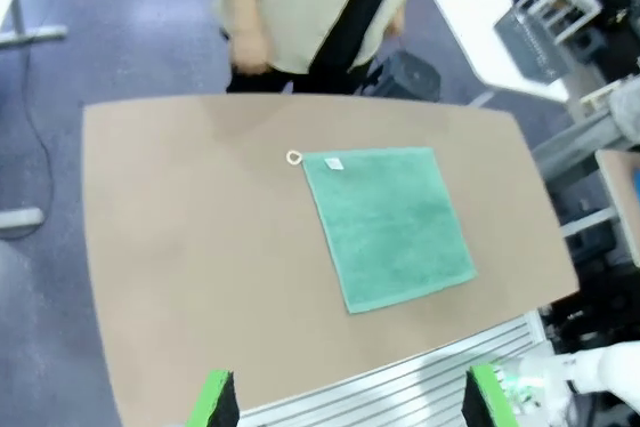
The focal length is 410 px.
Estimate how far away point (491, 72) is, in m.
1.244
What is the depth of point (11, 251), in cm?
119.5
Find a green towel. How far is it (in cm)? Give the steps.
Position in the image: (398, 249)
Edges: (368, 149), (413, 297)
Span in pixels = √((413 − 368)² + (297 − 149)²) = 155 px
True span ≈ 33.5 cm
Distance from the camera = focal length × true span / span in pixels = 410 × 33.5 / 155 = 88.6 cm
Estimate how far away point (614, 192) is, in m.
1.654
